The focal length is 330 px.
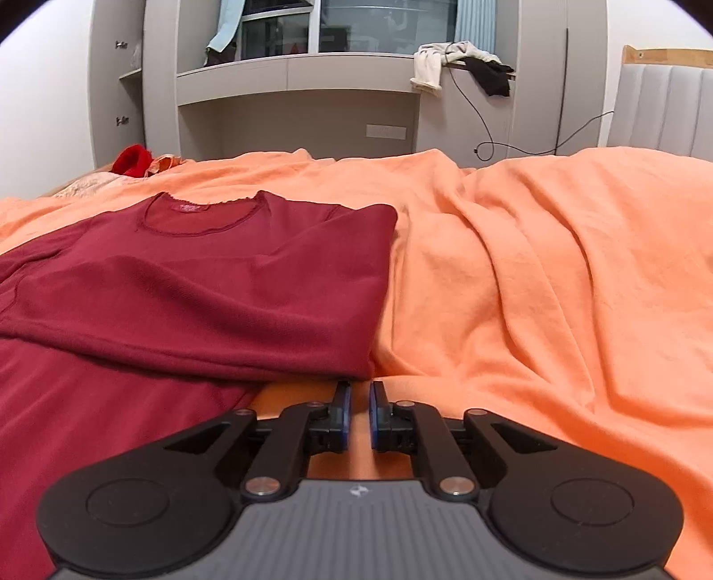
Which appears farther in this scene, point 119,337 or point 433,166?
point 433,166

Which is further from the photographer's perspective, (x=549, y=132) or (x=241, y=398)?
(x=549, y=132)

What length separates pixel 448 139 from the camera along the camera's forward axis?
1411 mm

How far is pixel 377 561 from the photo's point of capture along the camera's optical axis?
4.3 centimetres

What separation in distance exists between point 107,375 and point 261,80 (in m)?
1.735

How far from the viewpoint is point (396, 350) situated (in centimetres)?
19.1

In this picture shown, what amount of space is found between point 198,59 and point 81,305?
210.2 centimetres

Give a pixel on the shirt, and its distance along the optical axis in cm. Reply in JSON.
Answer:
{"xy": [200, 277], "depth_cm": 21.9}

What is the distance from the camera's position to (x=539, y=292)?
21.3cm

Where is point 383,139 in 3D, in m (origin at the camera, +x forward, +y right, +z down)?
(1.900, 0.135, -1.104)

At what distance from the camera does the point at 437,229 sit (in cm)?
27.0

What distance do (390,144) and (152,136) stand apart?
4.933 feet

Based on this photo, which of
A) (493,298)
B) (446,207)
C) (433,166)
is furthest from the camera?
(433,166)

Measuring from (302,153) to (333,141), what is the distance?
1025 mm

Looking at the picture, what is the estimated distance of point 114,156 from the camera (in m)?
1.504

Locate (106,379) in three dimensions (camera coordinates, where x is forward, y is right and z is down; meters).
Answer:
(0.144, -0.145, 0.037)

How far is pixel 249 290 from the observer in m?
0.212

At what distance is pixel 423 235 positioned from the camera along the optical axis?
0.261 m

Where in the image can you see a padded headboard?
(659, 111)
